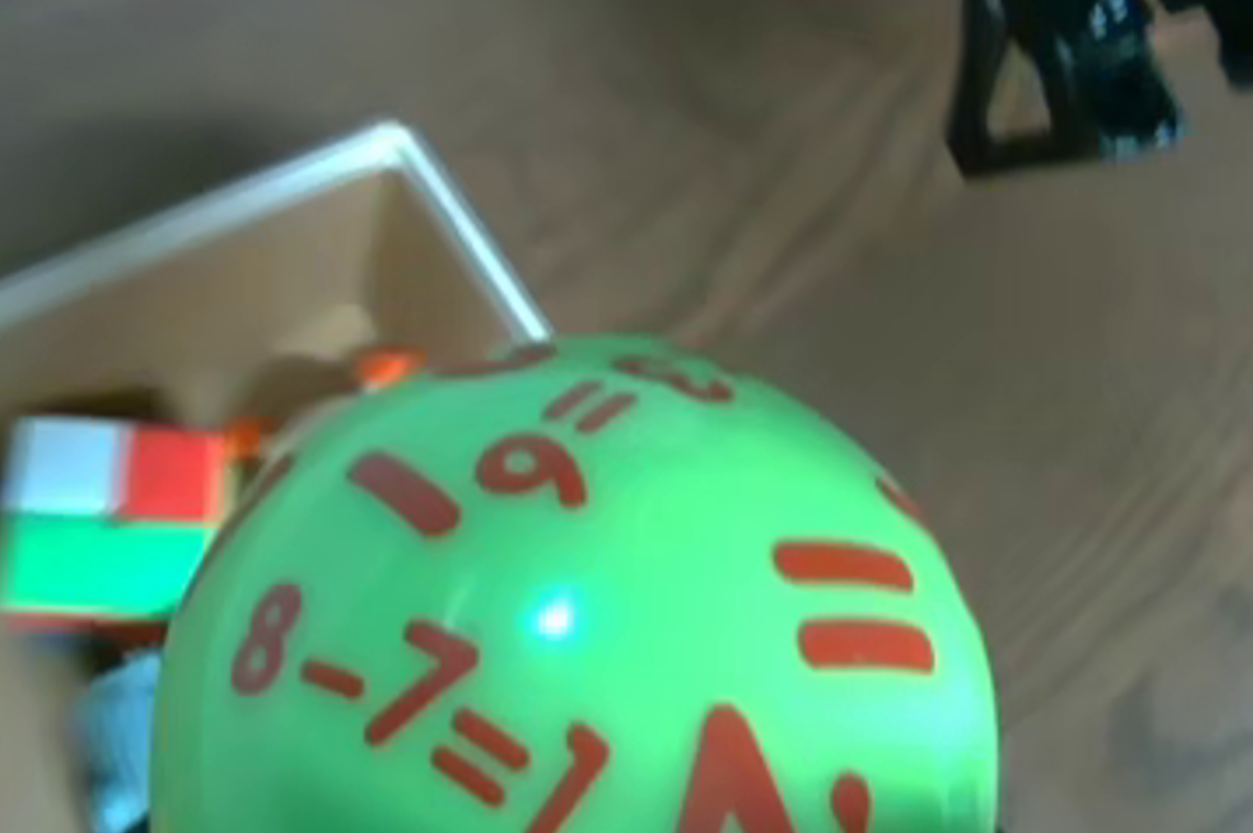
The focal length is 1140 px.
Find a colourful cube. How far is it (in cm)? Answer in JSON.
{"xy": [113, 484], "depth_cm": 28.2}
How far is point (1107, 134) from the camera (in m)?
0.23
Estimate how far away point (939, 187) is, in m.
0.45
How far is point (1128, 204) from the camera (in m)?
0.47
